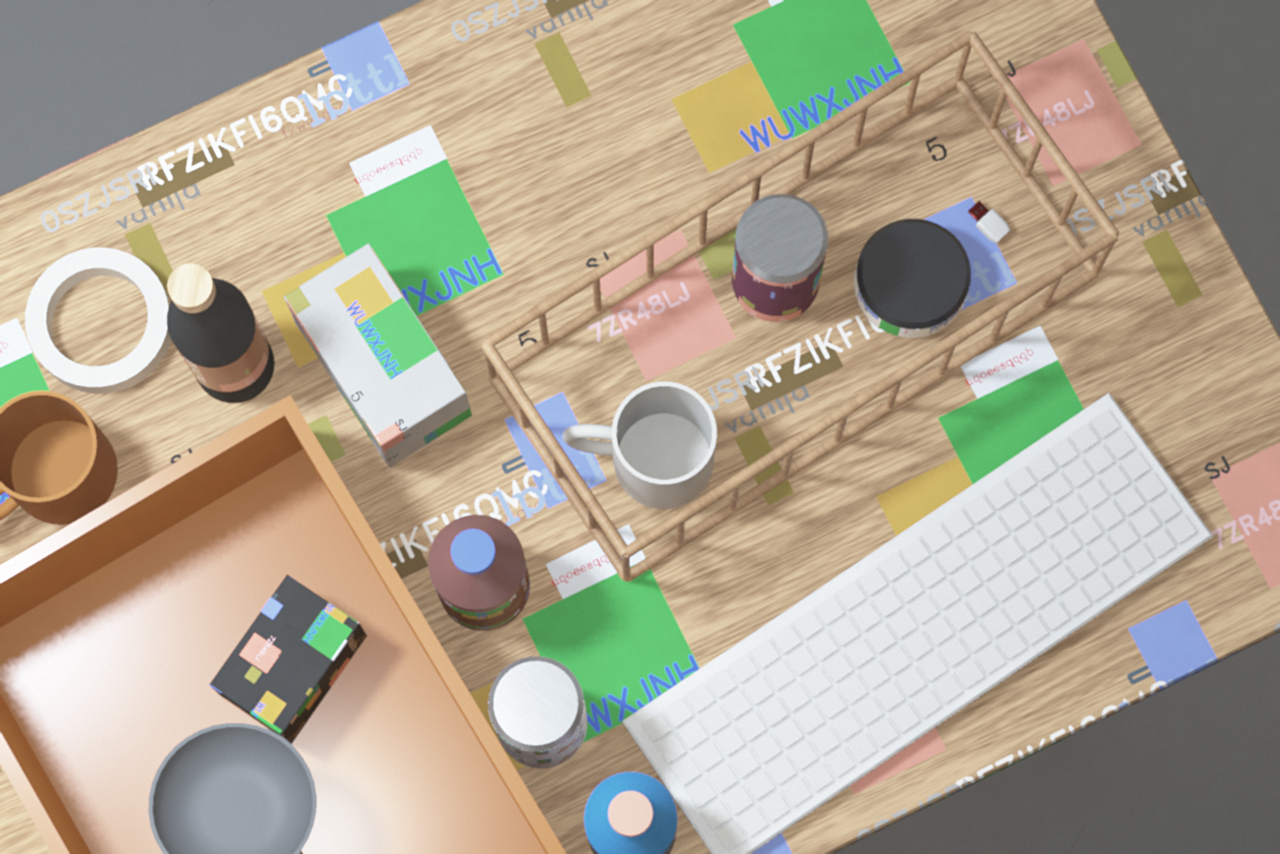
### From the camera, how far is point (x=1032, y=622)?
2.27 m

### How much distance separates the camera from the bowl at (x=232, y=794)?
2.18 m

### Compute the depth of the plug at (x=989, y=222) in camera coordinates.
2.34 m

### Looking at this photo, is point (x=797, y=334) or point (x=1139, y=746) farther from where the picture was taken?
point (x=1139, y=746)

